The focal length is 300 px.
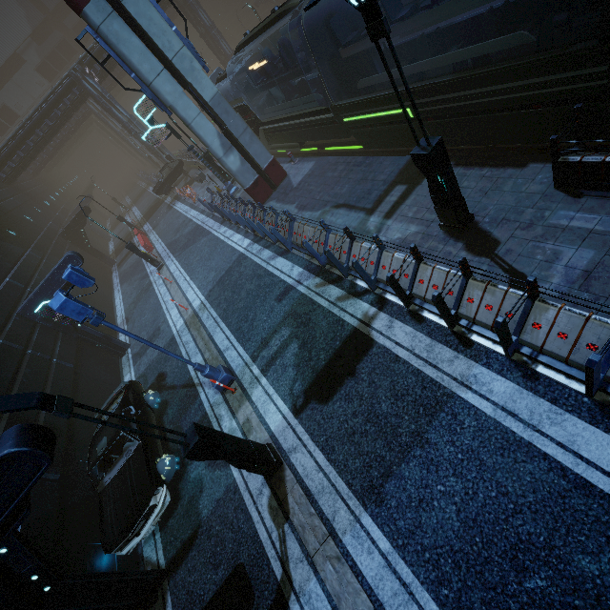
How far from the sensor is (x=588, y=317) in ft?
15.1

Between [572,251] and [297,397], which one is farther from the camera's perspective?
[297,397]

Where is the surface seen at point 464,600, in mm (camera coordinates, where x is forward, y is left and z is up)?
(4379, -2292, -4249)

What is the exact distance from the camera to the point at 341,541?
573cm

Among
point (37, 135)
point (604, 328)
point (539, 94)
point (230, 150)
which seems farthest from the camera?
point (37, 135)

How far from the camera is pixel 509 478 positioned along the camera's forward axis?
4.77m

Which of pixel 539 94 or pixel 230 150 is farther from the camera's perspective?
pixel 230 150

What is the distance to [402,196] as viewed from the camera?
976cm

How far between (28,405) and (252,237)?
38.4 feet

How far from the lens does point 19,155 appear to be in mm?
29297

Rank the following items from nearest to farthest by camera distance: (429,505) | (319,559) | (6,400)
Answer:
(6,400), (429,505), (319,559)

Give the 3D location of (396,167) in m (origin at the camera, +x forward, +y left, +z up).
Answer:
(10.80, -3.22, 4.88)

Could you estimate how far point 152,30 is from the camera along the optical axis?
37.1 ft

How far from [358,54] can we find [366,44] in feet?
9.55

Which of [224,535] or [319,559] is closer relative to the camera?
[319,559]

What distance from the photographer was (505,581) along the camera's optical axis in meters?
4.24

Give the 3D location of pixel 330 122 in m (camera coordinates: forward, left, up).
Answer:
(12.41, -1.03, 7.42)

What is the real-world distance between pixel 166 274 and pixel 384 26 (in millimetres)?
18029

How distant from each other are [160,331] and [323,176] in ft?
36.1

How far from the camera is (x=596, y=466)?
429cm

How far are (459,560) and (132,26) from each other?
57.3 feet

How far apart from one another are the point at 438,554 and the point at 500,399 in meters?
2.68

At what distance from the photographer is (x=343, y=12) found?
10242mm
